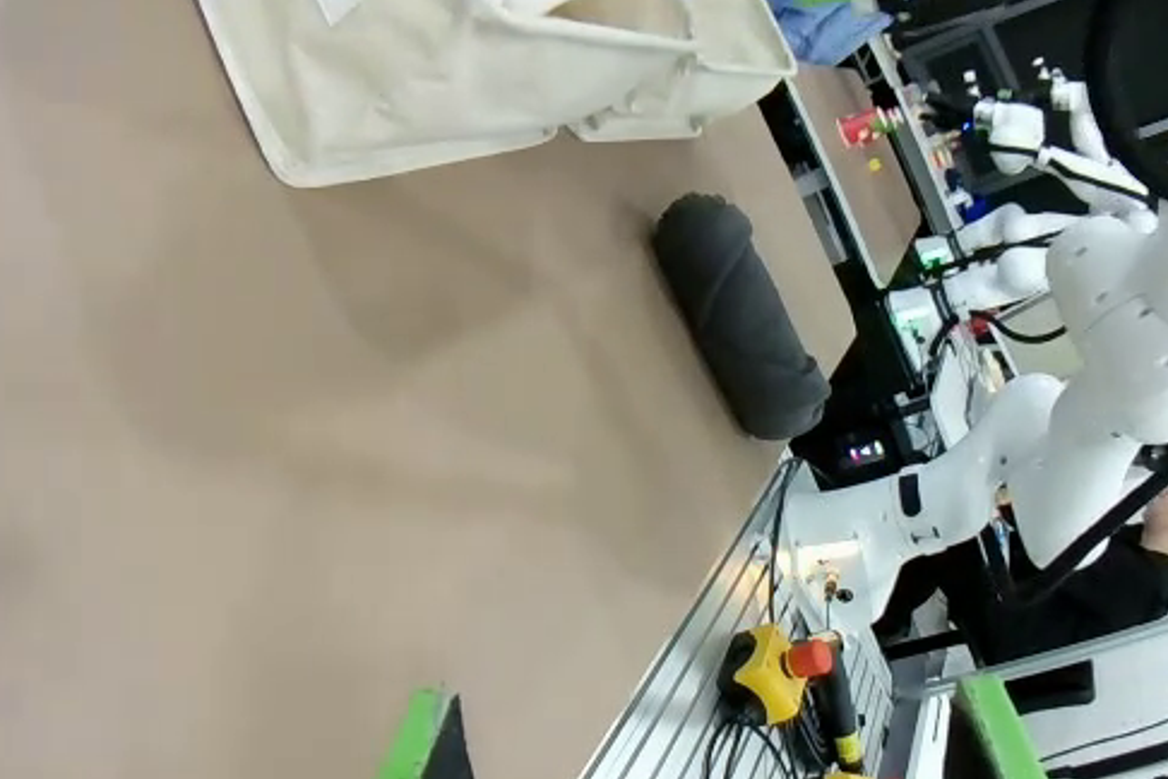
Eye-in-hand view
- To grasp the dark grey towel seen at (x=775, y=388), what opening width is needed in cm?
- 7.6 centimetres.
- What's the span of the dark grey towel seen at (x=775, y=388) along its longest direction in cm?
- 21.0 centimetres.
